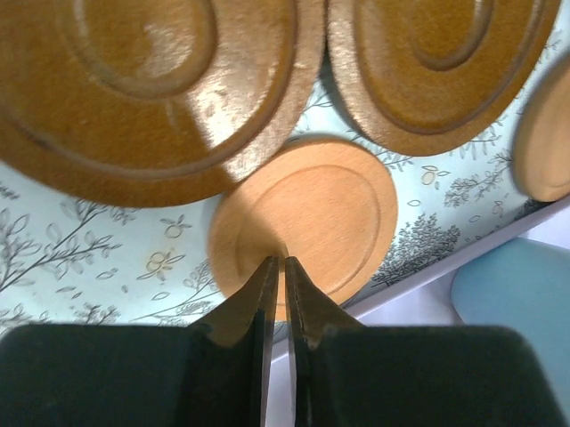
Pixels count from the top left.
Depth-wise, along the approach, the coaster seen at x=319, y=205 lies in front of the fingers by 1.7 centimetres.
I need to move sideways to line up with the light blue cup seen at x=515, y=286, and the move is 12.0 centimetres to the right.
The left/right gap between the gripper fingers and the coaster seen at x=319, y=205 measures 1.7 centimetres to the right.
